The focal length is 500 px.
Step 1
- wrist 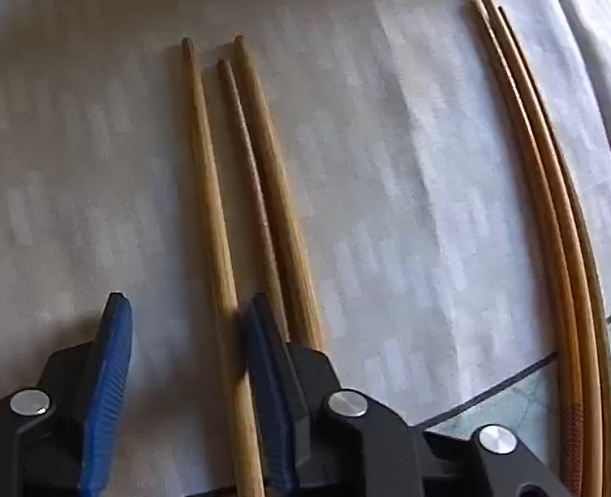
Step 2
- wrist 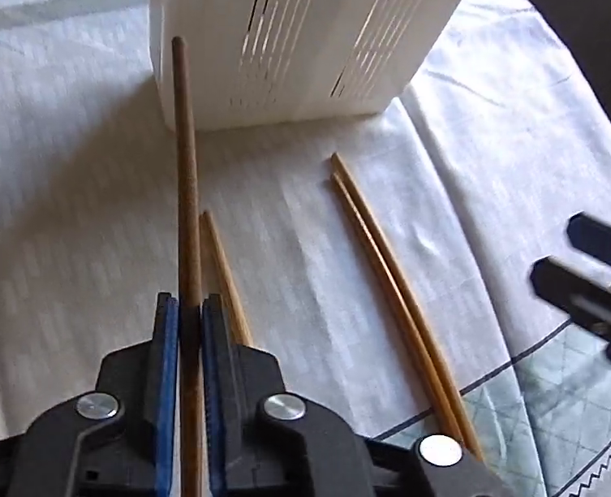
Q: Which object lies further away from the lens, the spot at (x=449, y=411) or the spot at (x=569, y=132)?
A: That would be the spot at (x=569, y=132).
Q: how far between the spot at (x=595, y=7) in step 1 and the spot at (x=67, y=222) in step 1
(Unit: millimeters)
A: Straight line: 232 millimetres.
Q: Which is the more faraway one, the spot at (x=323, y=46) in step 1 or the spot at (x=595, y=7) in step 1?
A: The spot at (x=595, y=7) in step 1, it's more distant.
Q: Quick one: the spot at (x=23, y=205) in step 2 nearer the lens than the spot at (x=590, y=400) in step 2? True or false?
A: True
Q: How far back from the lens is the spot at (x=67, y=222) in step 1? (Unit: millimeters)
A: 122 millimetres, roughly.
